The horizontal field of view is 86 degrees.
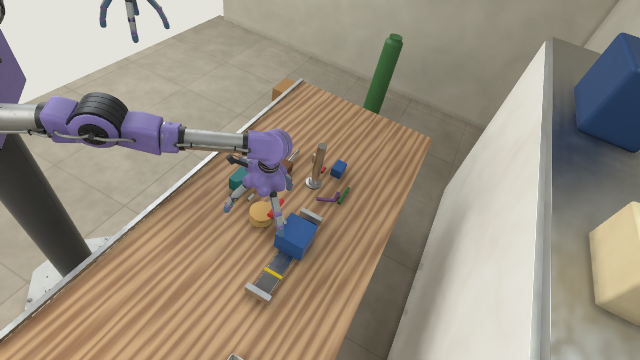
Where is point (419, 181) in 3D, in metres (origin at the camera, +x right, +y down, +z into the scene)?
(0.804, 0.012, 2.774)

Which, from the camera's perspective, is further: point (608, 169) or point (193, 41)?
point (193, 41)

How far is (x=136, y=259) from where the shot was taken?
1.12 m

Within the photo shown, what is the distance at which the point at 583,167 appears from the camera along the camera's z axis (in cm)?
106.5

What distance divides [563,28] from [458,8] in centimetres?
80.5

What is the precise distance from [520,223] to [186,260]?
1052 millimetres

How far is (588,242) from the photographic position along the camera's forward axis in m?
0.85

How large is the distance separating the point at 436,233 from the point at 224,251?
1464mm

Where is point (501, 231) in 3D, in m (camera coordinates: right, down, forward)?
(0.592, 0.168, 1.120)

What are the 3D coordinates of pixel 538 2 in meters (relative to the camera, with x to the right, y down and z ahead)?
(1.676, -1.362, 2.633)

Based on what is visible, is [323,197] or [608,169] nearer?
[608,169]

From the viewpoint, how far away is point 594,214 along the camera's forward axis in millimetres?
926

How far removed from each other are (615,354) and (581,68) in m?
1.42

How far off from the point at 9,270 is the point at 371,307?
1943mm

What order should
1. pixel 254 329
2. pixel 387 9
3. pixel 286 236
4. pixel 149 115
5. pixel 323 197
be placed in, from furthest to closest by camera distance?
1. pixel 387 9
2. pixel 323 197
3. pixel 286 236
4. pixel 254 329
5. pixel 149 115

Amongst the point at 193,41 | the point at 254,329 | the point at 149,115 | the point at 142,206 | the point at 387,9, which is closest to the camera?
the point at 149,115

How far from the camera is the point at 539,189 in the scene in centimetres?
100.4

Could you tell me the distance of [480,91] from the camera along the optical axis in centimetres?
323.2

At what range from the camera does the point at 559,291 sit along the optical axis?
739 millimetres

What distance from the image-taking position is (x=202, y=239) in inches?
47.54

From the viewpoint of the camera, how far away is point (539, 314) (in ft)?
2.39

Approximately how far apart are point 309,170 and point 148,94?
209.4 cm

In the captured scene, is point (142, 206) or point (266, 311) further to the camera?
point (142, 206)
